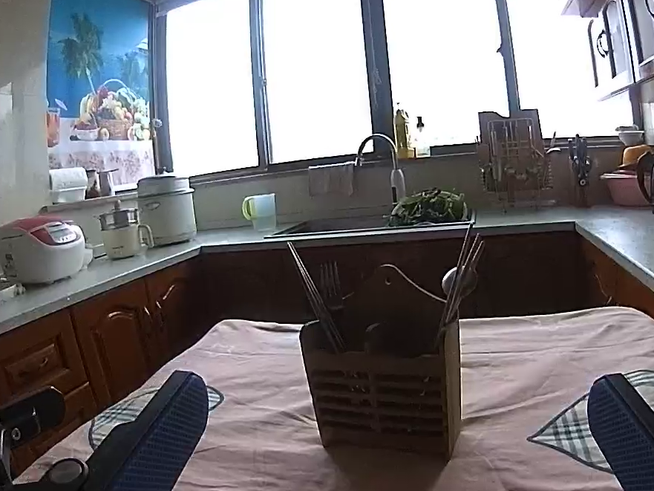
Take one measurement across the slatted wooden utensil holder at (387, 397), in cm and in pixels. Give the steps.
Actual span ≈ 18.6 cm
Opposite edges: (380, 267), (380, 447)
Apparent span = 447 - 267 = 180 px
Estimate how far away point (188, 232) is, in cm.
185.2
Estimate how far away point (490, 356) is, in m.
0.638
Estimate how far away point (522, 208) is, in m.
1.808
